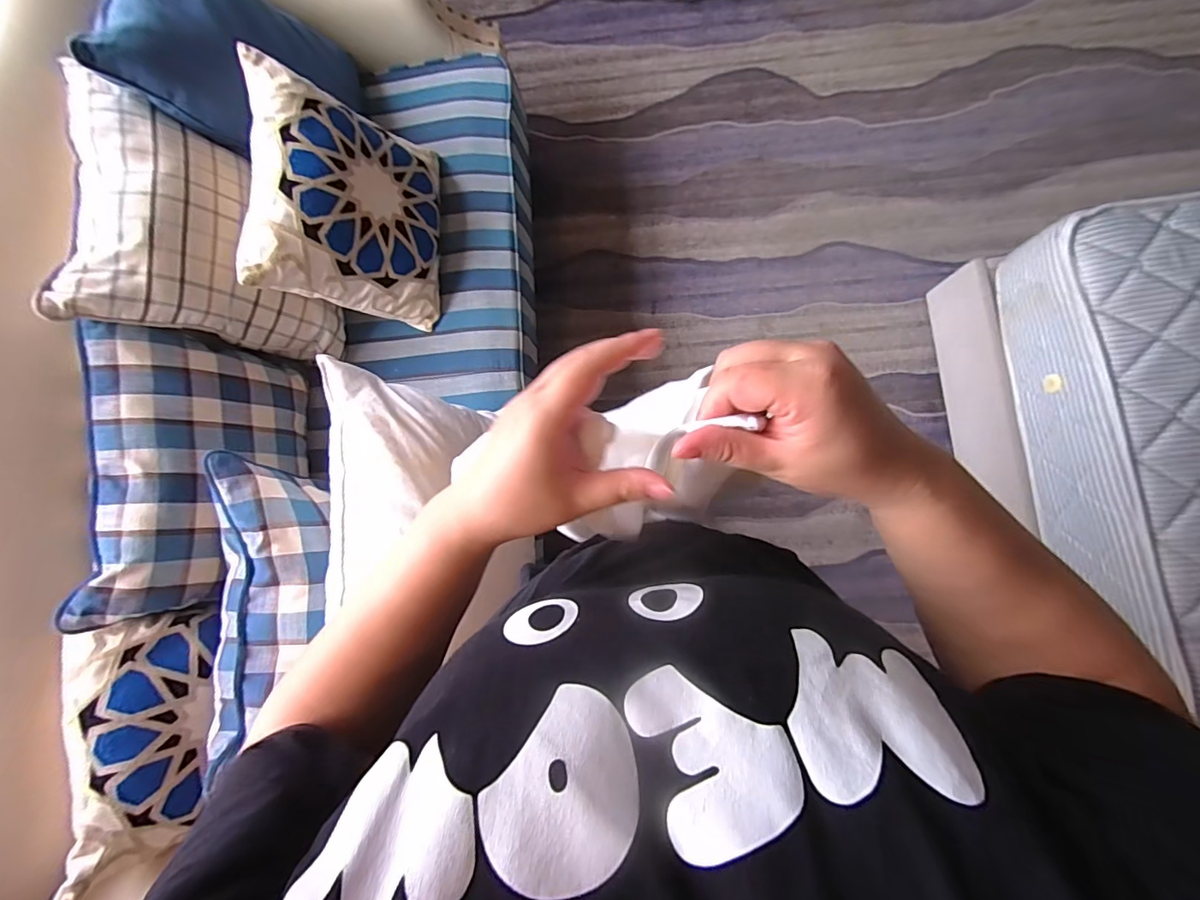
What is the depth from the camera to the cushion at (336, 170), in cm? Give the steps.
Edges: (238, 43), (431, 329)
Actual size parallel to the image plane: about 68.8 cm
Size in the image = sqrt((431 - 238)^2 + (329 - 43)^2) = 345 px
Focal length: about 510 px
Depth = focal length * actual size / size in the image = 510 * 68.8 / 345 = 101.7 cm
